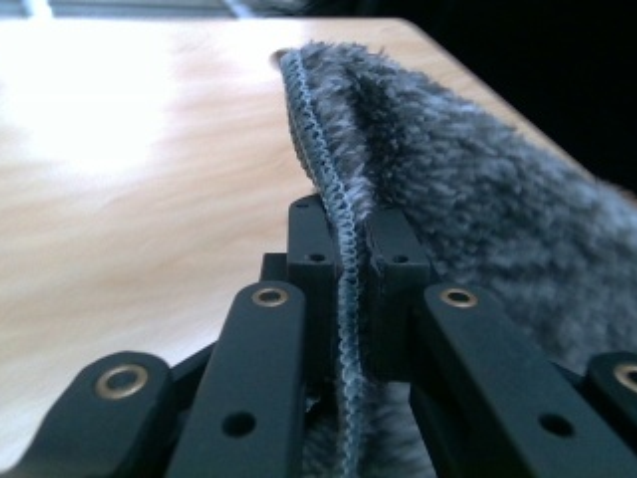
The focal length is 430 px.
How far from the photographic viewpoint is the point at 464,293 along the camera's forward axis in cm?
7.9

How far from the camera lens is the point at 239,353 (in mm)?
63

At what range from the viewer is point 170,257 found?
0.821 ft

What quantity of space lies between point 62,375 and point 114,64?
0.852ft

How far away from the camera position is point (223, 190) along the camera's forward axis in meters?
0.298

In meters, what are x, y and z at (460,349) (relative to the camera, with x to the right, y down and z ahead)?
(0.021, 0.016, 0.064)

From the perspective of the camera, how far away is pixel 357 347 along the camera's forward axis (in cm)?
9.4

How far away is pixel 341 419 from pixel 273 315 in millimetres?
34

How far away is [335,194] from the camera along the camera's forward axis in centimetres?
10.7

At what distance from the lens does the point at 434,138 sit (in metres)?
0.135

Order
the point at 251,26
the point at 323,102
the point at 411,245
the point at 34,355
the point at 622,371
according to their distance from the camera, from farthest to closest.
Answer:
the point at 251,26 > the point at 34,355 > the point at 323,102 > the point at 411,245 > the point at 622,371

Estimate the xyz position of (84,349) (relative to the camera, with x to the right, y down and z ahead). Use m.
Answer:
(-0.113, 0.053, 0.204)

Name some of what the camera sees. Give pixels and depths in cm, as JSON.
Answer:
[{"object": "grey cloth", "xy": [488, 200], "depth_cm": 13.9}]

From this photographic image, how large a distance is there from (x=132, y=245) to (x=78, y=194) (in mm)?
50

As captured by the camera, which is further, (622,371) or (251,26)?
(251,26)

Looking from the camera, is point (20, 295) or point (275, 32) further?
point (275, 32)

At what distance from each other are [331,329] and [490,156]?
3.32 inches

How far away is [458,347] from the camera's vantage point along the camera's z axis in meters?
0.065
